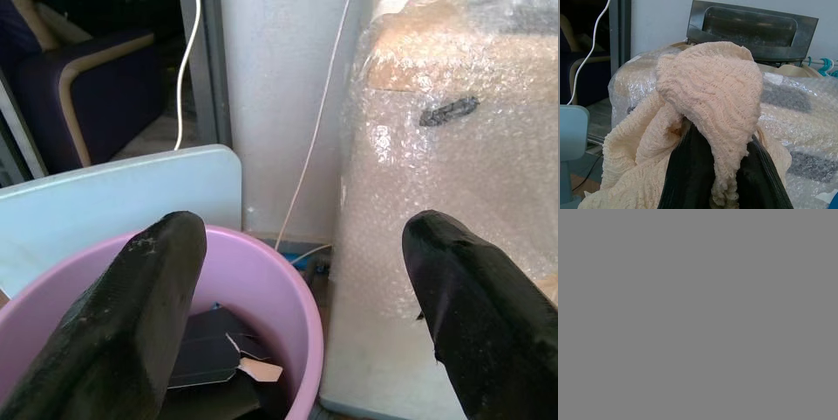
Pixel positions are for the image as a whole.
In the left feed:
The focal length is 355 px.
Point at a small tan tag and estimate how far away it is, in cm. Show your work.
Position in the image: (258, 368)
Edges: (239, 366), (280, 376)
Apparent size = sqrt((280 - 239)^2 + (376 - 366)^2) = 42 px
Actual size: about 4.6 cm
Distance from the camera = focal length * actual size / apparent size = 355 * 4.6 / 42 = 38.9 cm
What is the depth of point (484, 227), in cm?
36.8
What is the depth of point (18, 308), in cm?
37.3
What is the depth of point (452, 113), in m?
0.326
